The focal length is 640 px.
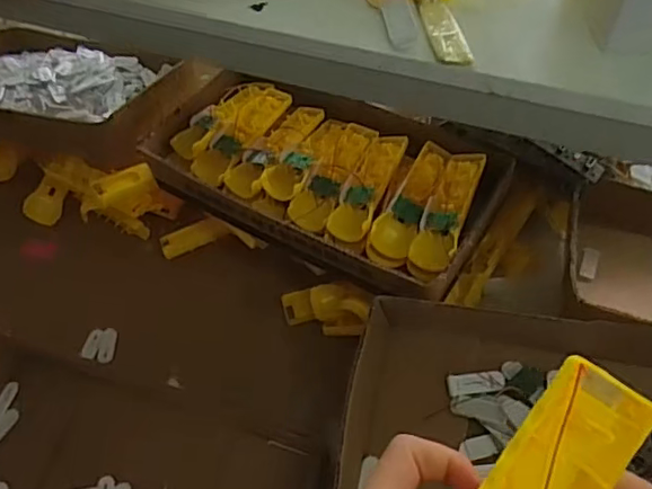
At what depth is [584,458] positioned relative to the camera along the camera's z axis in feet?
0.852

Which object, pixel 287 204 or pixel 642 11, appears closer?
pixel 642 11

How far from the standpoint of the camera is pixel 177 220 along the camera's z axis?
0.960 meters

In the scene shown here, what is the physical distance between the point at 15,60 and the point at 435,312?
33.22 inches

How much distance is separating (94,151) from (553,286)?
0.657 meters

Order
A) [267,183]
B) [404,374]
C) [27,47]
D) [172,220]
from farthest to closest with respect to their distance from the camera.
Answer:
[27,47]
[172,220]
[267,183]
[404,374]

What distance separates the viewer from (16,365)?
788mm

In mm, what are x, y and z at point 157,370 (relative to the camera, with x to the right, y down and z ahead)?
(-250, 187, 946)

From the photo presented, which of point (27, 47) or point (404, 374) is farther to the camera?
point (27, 47)

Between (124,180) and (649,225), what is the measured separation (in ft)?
2.228

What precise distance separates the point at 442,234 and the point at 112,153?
1.628 feet

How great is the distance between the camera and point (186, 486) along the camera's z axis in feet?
2.276

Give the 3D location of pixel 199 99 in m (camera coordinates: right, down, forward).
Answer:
(-0.174, -0.198, 0.873)

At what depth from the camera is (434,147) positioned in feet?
2.613

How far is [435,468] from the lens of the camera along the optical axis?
10.82 inches

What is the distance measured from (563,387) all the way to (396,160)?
557 millimetres

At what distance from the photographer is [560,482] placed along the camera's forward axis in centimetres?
26.2

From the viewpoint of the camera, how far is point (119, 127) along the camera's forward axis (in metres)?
0.874

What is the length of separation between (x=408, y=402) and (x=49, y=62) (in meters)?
0.803

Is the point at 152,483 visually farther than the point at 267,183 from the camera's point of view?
No

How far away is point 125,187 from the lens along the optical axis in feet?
2.860

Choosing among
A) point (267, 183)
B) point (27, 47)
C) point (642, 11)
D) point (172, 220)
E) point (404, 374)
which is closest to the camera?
point (642, 11)

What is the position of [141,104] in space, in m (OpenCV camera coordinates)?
(-0.260, -0.198, 0.900)
